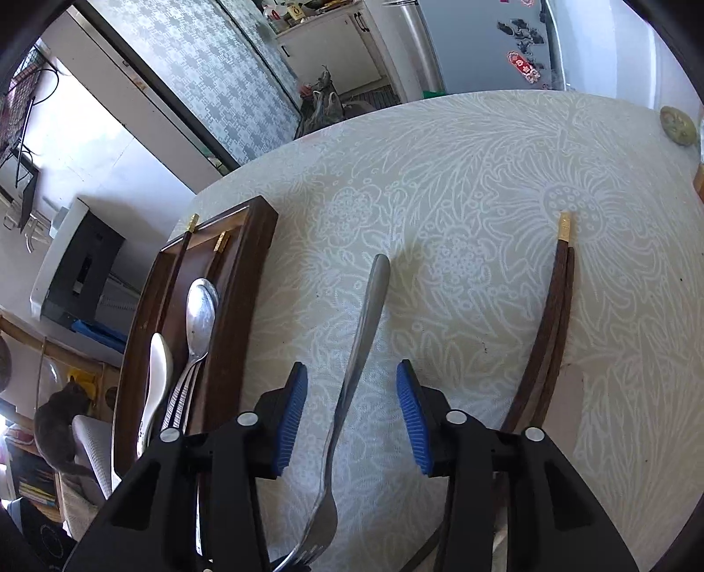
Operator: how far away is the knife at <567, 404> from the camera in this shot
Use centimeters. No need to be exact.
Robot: Looks like 9 centimeters.
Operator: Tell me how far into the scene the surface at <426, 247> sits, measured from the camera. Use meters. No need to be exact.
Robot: Around 0.15 meters.
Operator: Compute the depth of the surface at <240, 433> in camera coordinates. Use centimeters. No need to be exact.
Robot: Its depth is about 7 centimeters.
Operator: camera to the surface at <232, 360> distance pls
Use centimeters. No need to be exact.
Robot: 16 centimeters.
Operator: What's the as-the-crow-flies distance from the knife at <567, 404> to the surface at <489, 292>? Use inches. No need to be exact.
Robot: approx 3 inches
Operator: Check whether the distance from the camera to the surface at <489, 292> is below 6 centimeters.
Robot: no
